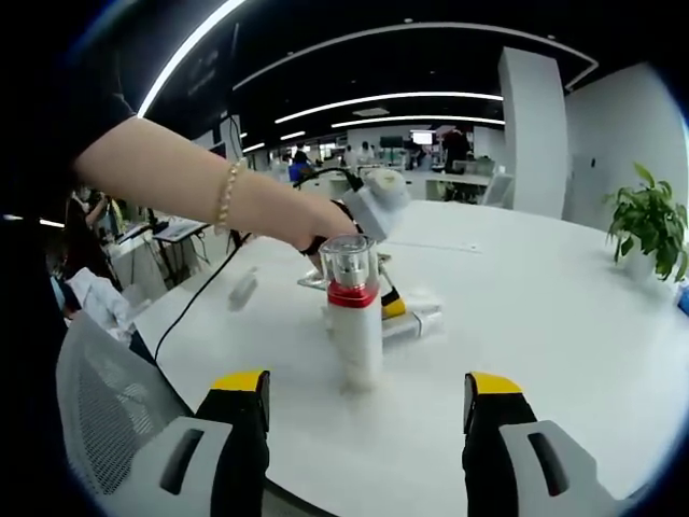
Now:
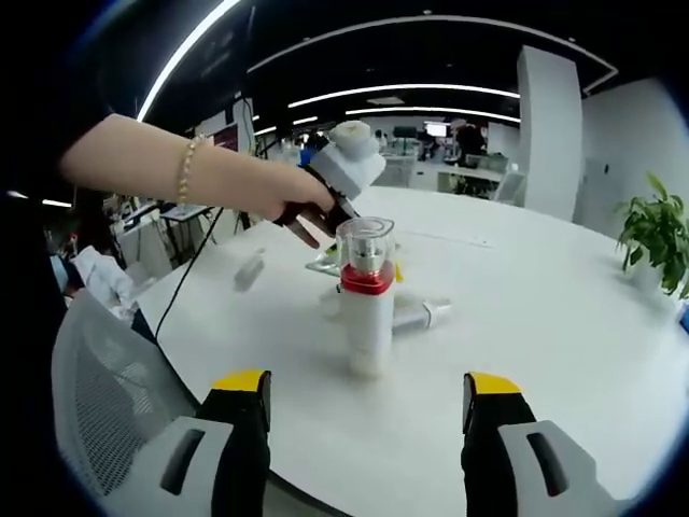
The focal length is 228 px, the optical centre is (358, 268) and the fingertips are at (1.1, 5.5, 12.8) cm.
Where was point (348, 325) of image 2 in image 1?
[338, 339]
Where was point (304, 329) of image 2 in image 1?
[298, 344]
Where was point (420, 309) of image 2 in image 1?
[411, 318]
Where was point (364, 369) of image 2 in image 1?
[357, 381]
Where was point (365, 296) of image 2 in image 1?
[351, 310]
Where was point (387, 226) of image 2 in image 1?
[369, 241]
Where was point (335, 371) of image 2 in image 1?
[330, 382]
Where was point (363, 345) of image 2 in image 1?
[353, 357]
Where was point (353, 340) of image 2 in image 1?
[344, 353]
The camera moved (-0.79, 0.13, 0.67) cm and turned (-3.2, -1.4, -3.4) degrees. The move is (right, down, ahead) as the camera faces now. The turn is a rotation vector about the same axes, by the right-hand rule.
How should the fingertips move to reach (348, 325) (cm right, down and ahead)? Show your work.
In image 1: (338, 339)
Lens distortion: small
Without the rotation = (338, 339) rotated by (3.2, 1.4, 3.4) degrees = (340, 324)
Parallax in x = 340 - 348 = -8 px, too small to triangulate
Depth by eye ≈ 20.0 cm
Right of the camera = (x - centre x) · depth / focal length = (348 - 358) · 20.0 / 228 = -0.9 cm
Down from the camera = (y - centre y) · depth / focal length = (325 - 268) · 20.0 / 228 = 5.0 cm
From the fingertips = (right, down, depth) - fingertips = (-0.9, 5.0, 20.0) - (1.1, 5.5, 12.8) = (-2.0, -0.5, 7.2) cm
Is that point where the fingertips would close? no
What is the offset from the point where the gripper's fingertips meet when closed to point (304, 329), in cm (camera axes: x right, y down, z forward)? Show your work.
In image 1: (298, 344)
Lens distortion: small
Without the rotation = (298, 344) rotated by (3.2, 1.4, 3.4) degrees = (301, 326)
Parallax in x = 301 - 304 = -3 px, too small to triangulate
Depth by eye ≈ 30.5 cm
Right of the camera ≈ -7.6 cm
Down from the camera ≈ 8.5 cm
From the fingertips = (right, down, depth) - fingertips = (-7.6, 8.5, 30.5) - (1.1, 5.5, 12.8) = (-8.7, 3.0, 17.7) cm
Is that point where the fingertips would close? no
